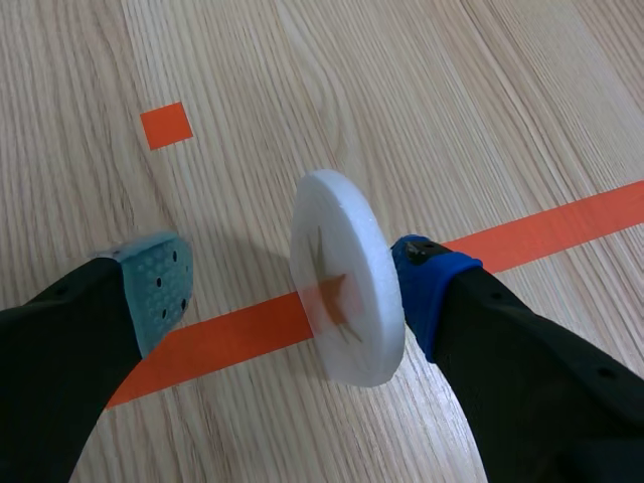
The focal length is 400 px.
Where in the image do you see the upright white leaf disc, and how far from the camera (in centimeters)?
(346, 293), 9.7 centimeters

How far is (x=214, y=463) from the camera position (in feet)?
0.475

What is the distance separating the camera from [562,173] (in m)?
0.195

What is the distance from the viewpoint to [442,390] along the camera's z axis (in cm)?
16.0

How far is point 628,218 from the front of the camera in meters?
0.191

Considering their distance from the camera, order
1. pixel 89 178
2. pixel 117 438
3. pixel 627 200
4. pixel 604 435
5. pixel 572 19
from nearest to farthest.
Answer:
pixel 604 435
pixel 117 438
pixel 89 178
pixel 627 200
pixel 572 19

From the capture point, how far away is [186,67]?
193 millimetres

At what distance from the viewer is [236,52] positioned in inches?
7.80

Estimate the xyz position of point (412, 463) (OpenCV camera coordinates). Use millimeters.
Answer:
(33, 87, 151)

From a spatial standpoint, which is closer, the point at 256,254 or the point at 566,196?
the point at 256,254

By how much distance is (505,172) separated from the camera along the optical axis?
19.2 centimetres

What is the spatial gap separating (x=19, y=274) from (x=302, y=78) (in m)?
0.152

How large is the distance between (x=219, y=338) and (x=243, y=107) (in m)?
0.108

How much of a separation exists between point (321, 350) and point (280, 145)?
0.313ft

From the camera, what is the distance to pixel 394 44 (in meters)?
0.209

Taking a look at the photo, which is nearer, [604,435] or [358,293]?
[604,435]

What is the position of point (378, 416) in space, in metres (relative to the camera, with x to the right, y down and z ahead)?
(0.020, 0.070, 0.155)
